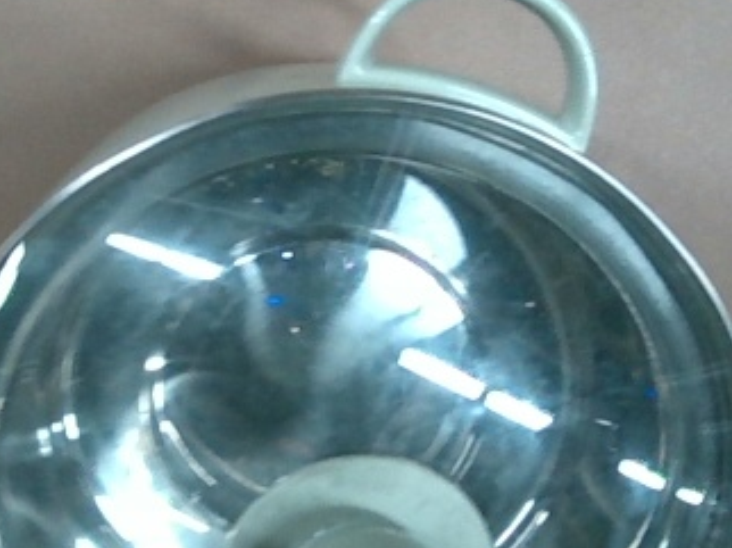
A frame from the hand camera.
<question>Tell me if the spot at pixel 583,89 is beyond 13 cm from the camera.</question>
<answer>yes</answer>
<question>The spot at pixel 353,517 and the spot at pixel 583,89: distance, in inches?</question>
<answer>5.3 in</answer>
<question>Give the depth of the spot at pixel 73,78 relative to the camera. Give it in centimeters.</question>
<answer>33.7 cm</answer>
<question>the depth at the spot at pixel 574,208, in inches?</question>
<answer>9.5 in</answer>
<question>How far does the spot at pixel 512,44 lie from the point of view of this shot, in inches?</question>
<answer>14.1 in</answer>
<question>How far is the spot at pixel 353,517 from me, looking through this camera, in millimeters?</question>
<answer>203 mm</answer>
